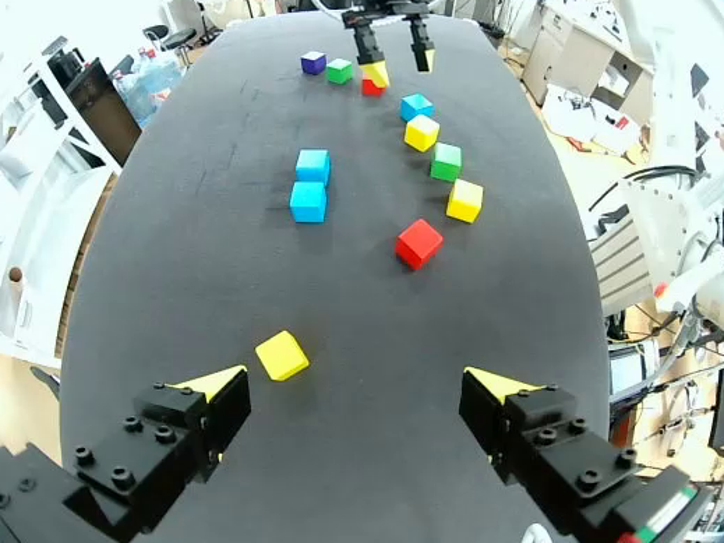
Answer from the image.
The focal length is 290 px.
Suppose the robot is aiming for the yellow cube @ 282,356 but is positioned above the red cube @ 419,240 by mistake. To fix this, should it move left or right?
Left
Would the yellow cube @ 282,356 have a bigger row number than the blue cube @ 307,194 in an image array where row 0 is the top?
Yes
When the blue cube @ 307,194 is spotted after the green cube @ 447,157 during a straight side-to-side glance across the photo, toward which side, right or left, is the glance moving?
Left
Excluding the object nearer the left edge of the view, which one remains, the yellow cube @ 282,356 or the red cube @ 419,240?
The red cube
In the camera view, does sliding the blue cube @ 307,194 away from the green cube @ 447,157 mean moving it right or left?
Left
